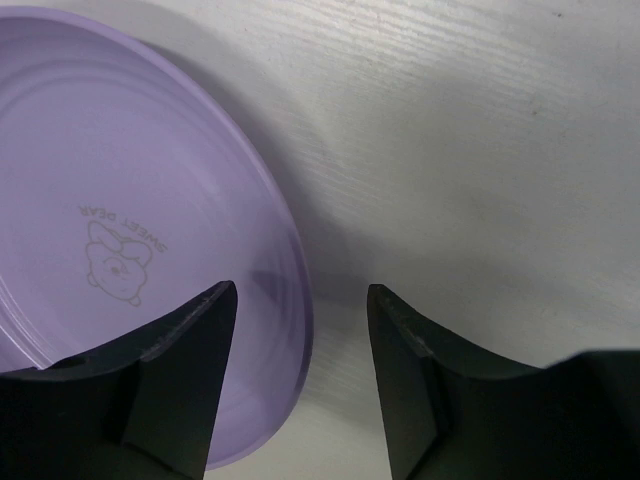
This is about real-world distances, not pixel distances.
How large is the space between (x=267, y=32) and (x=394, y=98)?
47 millimetres

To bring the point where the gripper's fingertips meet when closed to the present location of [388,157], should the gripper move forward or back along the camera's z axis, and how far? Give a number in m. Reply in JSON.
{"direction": "back", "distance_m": 0.018}

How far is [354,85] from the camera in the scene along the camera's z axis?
126 millimetres

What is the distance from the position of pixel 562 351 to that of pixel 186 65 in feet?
0.56

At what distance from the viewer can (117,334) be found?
0.19m

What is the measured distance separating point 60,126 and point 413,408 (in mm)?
161

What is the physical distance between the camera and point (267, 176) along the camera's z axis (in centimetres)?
12.9

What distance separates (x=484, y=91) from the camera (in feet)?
0.39

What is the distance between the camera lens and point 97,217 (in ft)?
0.55

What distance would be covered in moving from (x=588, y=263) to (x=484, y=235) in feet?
0.11

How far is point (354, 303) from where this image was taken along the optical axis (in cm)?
15.5

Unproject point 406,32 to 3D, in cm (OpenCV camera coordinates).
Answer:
(2.7, -6.4, 11.7)

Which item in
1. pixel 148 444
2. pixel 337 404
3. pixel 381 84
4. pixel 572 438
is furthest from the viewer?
pixel 337 404

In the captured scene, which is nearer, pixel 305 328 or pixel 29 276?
pixel 305 328

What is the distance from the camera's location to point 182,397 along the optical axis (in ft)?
0.31

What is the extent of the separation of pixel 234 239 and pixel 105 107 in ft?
0.22

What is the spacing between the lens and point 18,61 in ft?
0.45

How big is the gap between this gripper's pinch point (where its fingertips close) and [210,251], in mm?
41

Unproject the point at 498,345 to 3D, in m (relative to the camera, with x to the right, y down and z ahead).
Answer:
(0.069, 0.037, 0.146)

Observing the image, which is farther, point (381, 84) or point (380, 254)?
point (380, 254)

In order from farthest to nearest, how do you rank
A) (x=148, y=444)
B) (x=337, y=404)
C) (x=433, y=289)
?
1. (x=337, y=404)
2. (x=433, y=289)
3. (x=148, y=444)

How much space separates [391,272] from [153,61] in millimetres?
106

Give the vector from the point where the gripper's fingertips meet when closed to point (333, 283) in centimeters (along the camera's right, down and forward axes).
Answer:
(1.2, -0.2, 0.5)

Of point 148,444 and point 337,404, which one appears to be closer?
point 148,444

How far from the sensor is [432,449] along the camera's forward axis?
70 mm

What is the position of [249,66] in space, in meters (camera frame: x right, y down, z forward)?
(-0.023, -0.061, 0.132)

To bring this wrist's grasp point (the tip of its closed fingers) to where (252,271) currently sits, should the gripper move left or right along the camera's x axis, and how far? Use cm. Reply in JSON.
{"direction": "left", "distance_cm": 2.0}
